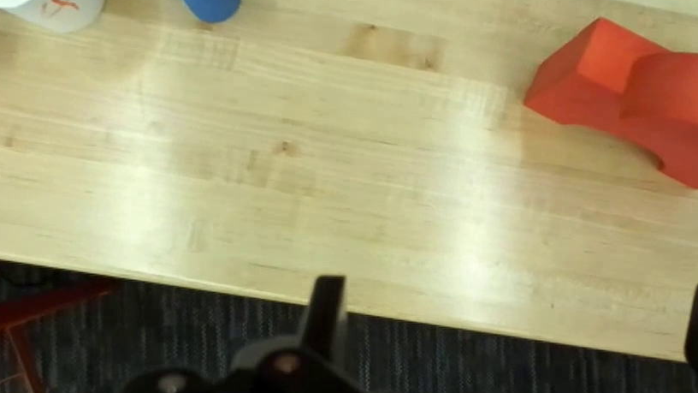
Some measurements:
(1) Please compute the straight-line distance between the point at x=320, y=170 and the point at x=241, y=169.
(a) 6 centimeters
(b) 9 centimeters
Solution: (a)
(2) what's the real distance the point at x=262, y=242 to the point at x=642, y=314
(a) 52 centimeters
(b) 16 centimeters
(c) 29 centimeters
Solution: (c)
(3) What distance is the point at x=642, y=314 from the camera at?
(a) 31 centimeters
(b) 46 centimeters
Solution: (b)
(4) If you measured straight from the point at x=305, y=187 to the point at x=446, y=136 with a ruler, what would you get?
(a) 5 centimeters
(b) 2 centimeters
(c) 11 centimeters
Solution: (c)
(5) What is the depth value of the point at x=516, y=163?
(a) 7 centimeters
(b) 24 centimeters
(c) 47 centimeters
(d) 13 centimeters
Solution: (c)
